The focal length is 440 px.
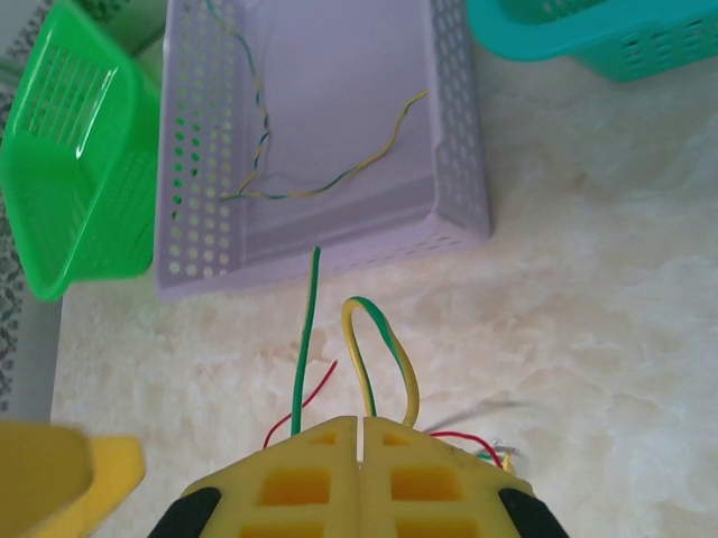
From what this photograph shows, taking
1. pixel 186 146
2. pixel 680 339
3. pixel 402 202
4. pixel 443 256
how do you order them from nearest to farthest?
pixel 680 339, pixel 443 256, pixel 402 202, pixel 186 146

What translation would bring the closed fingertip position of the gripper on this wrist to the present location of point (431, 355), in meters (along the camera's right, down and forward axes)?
(0.045, 0.017, 0.189)

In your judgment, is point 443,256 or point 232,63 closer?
point 443,256

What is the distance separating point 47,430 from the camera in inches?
3.82

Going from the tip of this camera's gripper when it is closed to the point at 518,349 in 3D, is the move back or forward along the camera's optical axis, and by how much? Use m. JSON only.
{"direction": "forward", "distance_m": 0.157}

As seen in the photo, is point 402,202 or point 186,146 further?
point 186,146

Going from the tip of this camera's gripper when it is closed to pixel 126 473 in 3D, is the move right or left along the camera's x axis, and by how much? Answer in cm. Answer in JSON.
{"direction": "left", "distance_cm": 7.8}

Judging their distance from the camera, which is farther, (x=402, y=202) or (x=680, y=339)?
(x=402, y=202)

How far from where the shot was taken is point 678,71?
222 millimetres

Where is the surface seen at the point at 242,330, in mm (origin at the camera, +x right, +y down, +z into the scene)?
(-105, 51, 398)

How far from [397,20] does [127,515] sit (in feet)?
1.810

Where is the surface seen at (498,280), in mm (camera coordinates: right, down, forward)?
(83, 4, 263)

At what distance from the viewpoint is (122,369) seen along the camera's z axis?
52.2cm

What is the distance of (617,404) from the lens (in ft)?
0.712

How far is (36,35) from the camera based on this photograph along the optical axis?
2.085 ft

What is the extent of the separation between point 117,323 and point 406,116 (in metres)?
0.444

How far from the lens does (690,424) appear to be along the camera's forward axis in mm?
199

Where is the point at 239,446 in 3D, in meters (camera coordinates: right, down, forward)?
(-0.103, 0.149, 0.379)

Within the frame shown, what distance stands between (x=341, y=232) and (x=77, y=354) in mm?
482

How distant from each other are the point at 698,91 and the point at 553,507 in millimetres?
222

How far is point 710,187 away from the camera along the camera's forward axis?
207 mm

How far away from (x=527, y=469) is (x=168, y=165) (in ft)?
1.131

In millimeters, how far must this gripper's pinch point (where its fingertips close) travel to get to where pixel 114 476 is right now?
100

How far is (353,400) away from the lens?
12.36 inches

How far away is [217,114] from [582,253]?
0.339 metres

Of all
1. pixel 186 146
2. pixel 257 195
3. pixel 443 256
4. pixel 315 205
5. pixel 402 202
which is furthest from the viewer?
pixel 257 195

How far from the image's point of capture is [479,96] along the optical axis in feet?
0.941
